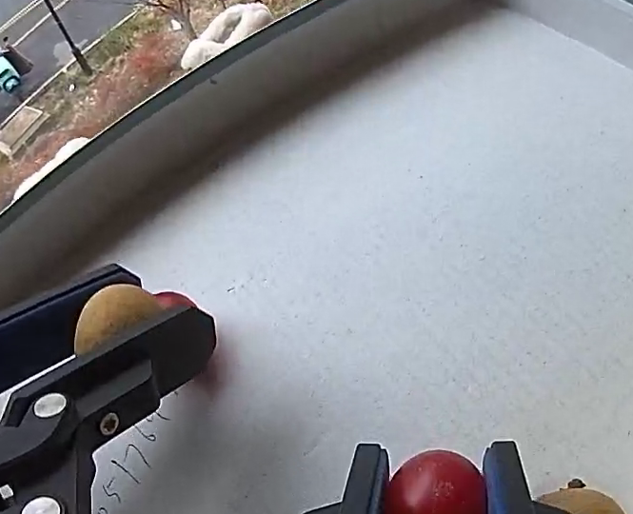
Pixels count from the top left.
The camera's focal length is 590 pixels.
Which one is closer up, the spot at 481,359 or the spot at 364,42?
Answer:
spot at 481,359
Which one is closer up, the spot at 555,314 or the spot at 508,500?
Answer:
spot at 508,500
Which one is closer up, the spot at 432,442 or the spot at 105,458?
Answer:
spot at 432,442
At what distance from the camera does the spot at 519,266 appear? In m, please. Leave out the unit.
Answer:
0.163
